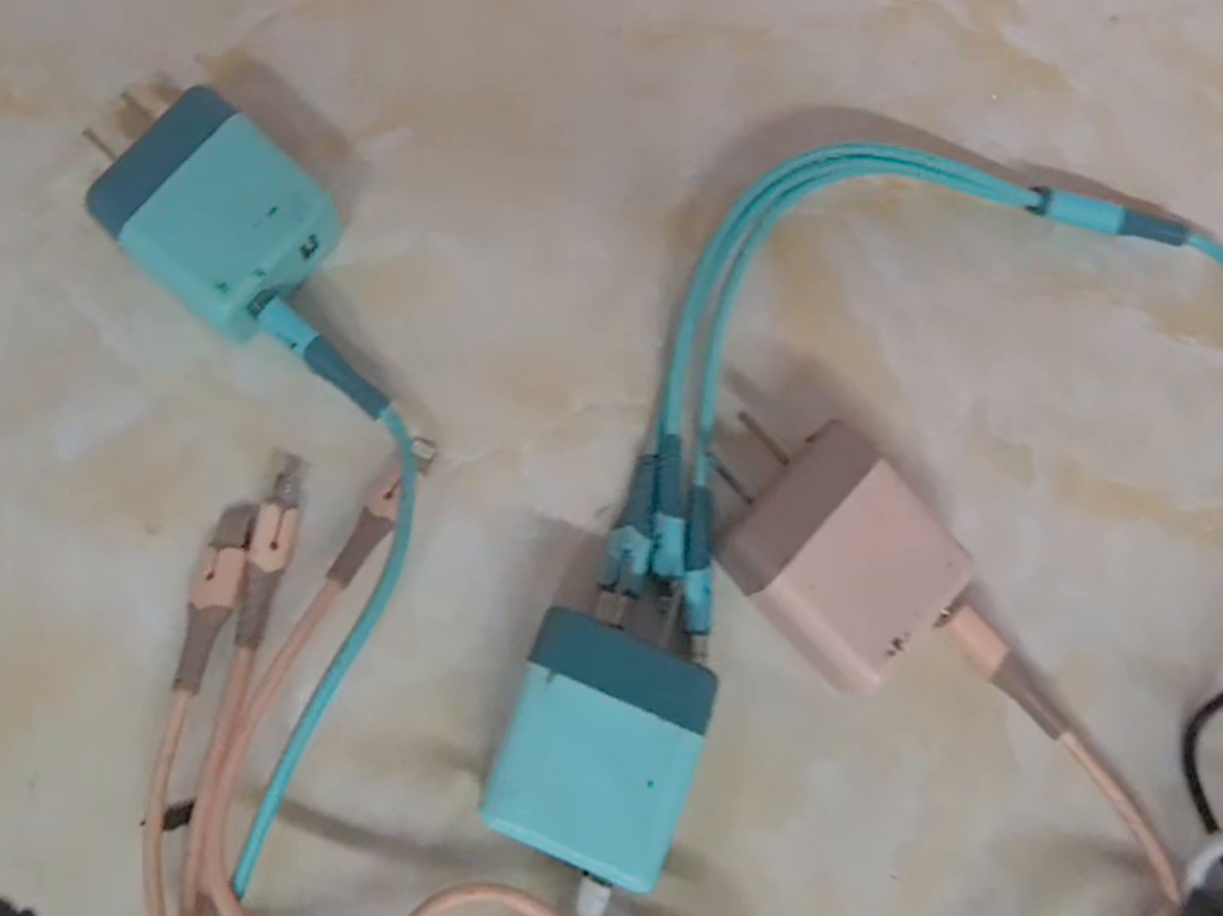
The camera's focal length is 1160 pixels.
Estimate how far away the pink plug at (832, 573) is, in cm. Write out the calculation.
True span ≈ 4.4 cm
Endpoints: (778, 628), (915, 491)
Span in the image = √((915 − 778)² + (628 − 491)²) = 194 px
Depth = focal length × true span ÷ span in the image = 1160 × 4.4 ÷ 194 = 26.3 cm
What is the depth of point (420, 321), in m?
0.299
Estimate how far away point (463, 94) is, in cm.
31.9
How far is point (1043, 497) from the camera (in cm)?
29.7
